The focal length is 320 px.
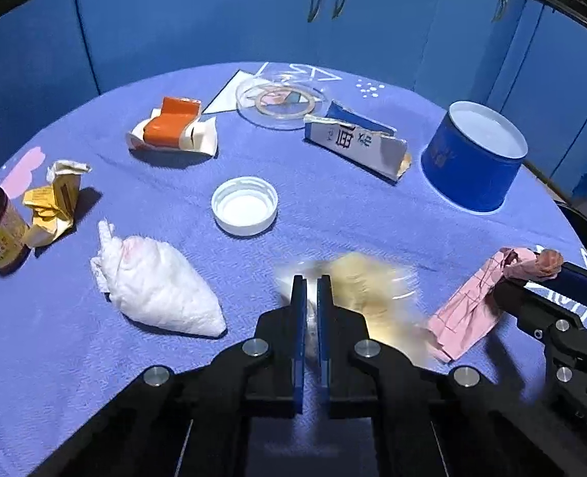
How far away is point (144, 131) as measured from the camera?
0.656ft

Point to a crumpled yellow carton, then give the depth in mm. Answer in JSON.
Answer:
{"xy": [55, 204], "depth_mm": 165}

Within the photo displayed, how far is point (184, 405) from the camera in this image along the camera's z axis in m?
0.069

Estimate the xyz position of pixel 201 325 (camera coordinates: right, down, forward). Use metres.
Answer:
(-0.044, 0.042, 0.143)

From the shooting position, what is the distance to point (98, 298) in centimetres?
15.8

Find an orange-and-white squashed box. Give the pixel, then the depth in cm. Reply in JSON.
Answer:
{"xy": [173, 129], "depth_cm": 19.9}

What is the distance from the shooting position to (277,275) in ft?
0.573

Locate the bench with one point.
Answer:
(58, 396)

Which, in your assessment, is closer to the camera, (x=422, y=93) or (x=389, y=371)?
(x=389, y=371)

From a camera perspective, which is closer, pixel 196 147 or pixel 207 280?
pixel 207 280

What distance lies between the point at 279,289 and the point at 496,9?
1108mm

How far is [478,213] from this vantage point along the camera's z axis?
21.0 cm

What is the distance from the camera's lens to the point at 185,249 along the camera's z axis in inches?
7.13

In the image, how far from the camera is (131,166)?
219 mm

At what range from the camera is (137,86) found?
0.949ft

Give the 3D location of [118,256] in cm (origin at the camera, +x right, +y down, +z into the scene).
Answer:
(-8.8, 1.1, 14.2)

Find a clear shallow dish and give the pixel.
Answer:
(283,101)

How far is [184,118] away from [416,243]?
18.1 centimetres

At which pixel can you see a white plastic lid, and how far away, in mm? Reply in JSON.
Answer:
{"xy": [245, 206], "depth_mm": 191}

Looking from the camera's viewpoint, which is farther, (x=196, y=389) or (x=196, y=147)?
(x=196, y=147)

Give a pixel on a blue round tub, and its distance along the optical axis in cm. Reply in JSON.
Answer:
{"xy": [475, 155], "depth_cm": 18.2}

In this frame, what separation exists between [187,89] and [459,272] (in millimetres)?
294

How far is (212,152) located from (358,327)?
17.7cm
